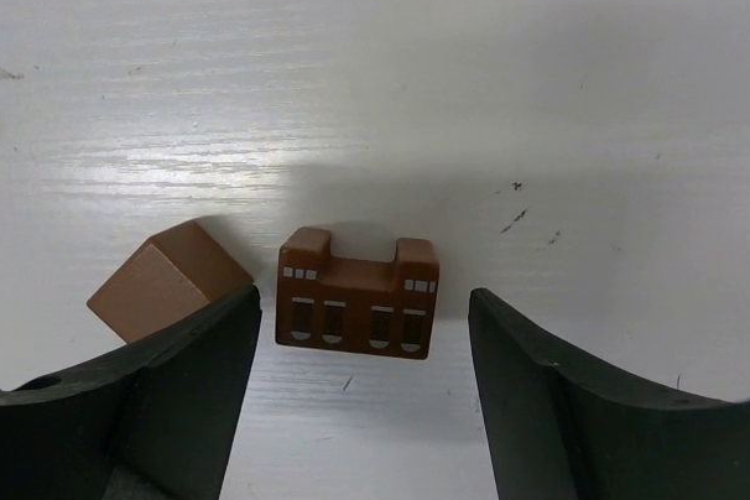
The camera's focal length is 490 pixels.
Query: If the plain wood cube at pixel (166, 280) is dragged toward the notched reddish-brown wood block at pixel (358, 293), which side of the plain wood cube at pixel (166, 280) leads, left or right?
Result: Right.
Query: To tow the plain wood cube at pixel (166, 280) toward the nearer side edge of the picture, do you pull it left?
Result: Yes.
